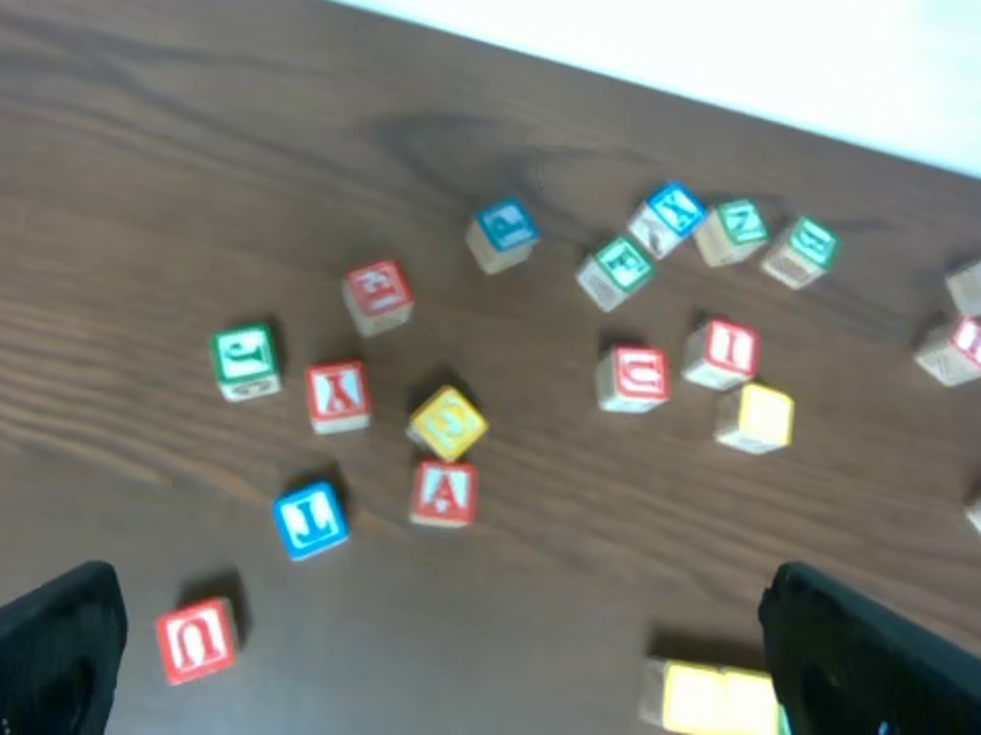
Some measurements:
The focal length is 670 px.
The fingertips lie closer to one of the plain yellow-faced cube seen at (x=754, y=418) and the yellow block seen at (x=449, y=426): the yellow block.
Along the tool axis, the blue block seen at (x=308, y=512) sits beyond the tool tip by 20 centimetres.
Measured left/right from the fingertips, the blue block seen at (x=308, y=512) sits 7 centimetres left.
